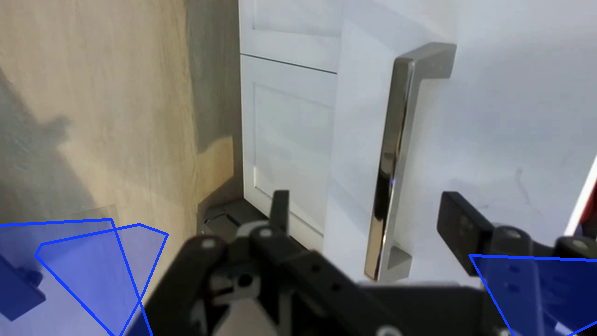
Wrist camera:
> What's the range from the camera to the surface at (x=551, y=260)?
around 4.5 inches
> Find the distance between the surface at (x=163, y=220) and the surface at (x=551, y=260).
around 36.3 inches
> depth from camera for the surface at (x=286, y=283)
around 3.8 inches
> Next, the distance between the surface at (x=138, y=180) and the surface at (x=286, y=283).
around 32.9 inches
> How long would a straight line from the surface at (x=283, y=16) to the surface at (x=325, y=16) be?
around 4.5 inches
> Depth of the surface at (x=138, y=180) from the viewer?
around 32.8 inches
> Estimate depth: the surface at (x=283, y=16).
around 25.0 inches
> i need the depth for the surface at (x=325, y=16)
around 21.7 inches
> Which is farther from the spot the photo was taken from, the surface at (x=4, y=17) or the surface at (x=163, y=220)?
the surface at (x=163, y=220)
